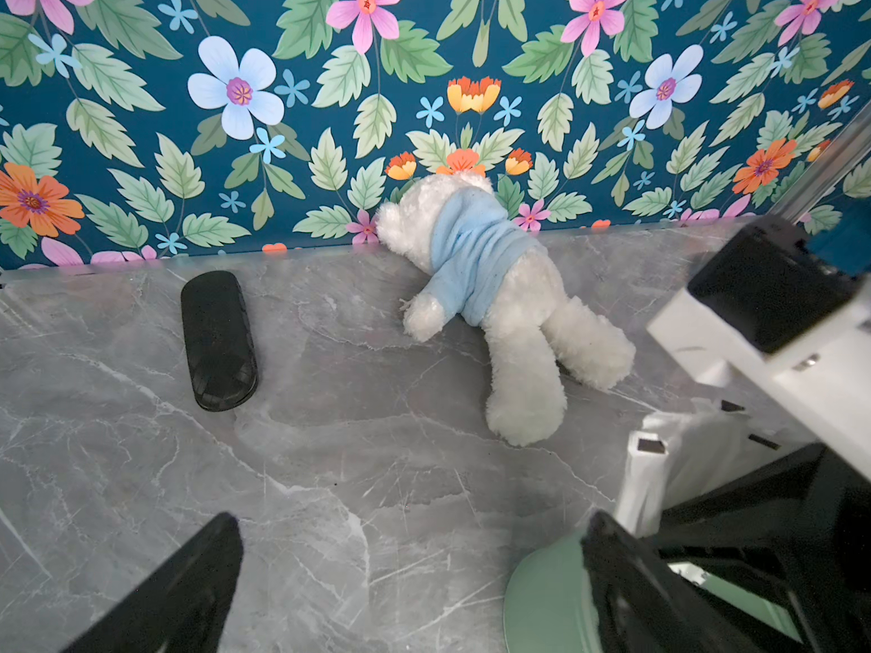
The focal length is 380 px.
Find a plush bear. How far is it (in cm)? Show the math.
Location: (495, 280)
Opposite edges: (401, 200), (563, 387)
Apparent span = √((563 − 401)² + (387 − 200)²) = 247 px
Actual span ≈ 25.7 cm
Depth = focal length × actual span / apparent span = 380 × 25.7 / 247 = 39.5 cm
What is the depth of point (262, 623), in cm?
27.8
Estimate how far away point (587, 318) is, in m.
0.397
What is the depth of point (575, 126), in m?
0.471
